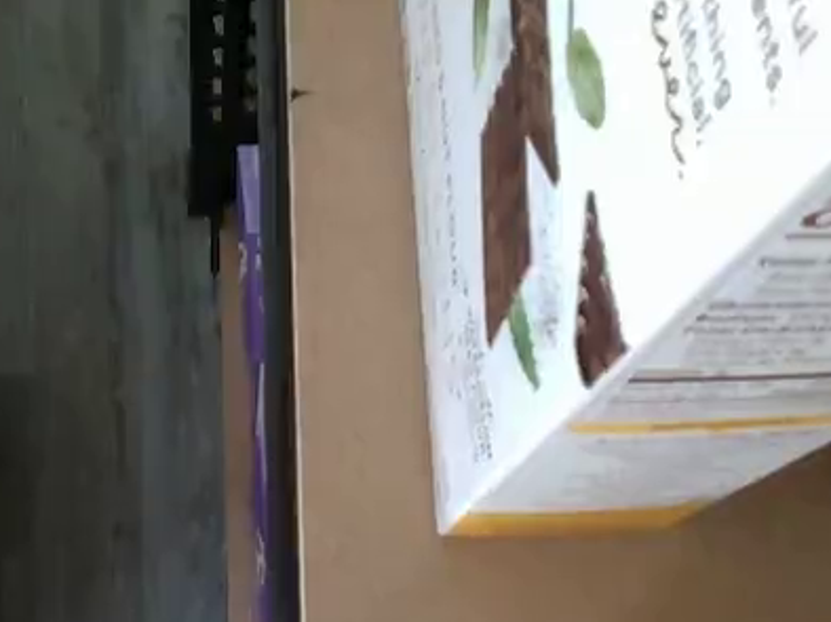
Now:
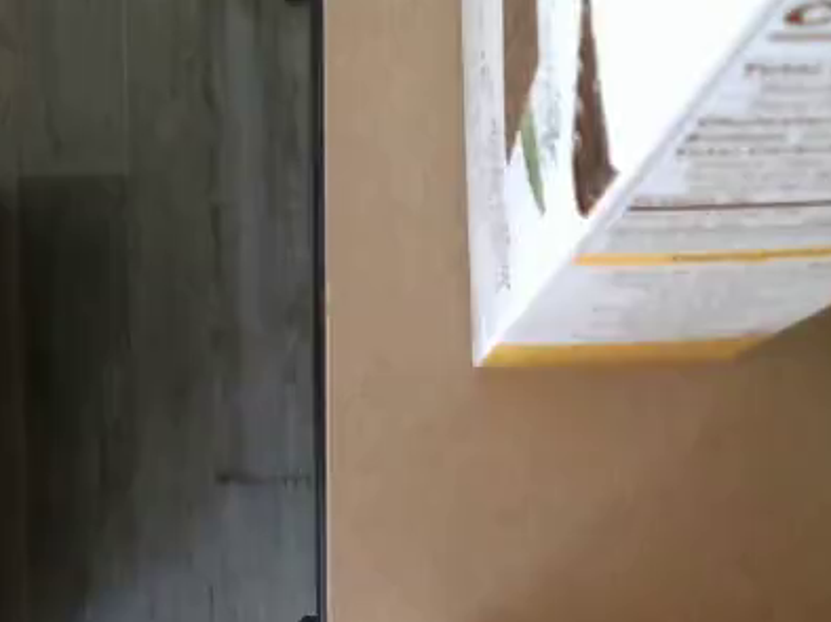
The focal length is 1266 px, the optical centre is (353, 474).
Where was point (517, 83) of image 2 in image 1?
[503, 280]
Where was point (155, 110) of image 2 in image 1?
[59, 314]
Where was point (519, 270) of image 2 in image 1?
[500, 442]
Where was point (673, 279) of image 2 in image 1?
[646, 446]
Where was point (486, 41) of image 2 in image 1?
[458, 246]
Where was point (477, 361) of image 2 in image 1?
[443, 530]
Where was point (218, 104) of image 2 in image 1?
[122, 309]
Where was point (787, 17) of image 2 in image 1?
[804, 220]
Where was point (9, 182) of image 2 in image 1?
out of view
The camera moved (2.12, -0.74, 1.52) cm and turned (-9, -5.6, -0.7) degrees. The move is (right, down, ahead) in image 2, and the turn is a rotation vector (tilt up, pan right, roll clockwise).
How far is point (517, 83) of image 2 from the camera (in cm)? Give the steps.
Match in image 1: (503, 280)
Lens distortion: small
With the camera's turn undone = (503, 280) rotated by (9, 5.6, 0.7) degrees = (643, 67)
Shift in x = 643 - 517 = 126 px
Pixels from centre = 643 - 353 = 290 px
Depth = (focal length * move right - pixels from centre * move ahead) / shift = (1266 * 2.12 - 290 * 1.52) / 126 = (2683.92 - 440.8) / 126 = 2243.12 / 126 = 17.8 cm
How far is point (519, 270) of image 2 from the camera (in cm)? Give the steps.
Match in image 1: (500, 442)
Lens distortion: small
With the camera's turn undone = (500, 442) rotated by (9, 5.6, 0.7) degrees = (633, 241)
Shift in x = 633 - 519 = 114 px
Pixels from centre = 633 - 353 = 280 px
Depth = (focal length * move right - pixels from centre * move ahead) / shift = (1266 * 2.12 - 280 * 1.52) / 114 = (2683.92 - 425.6) / 114 = 2258.32 / 114 = 19.8 cm
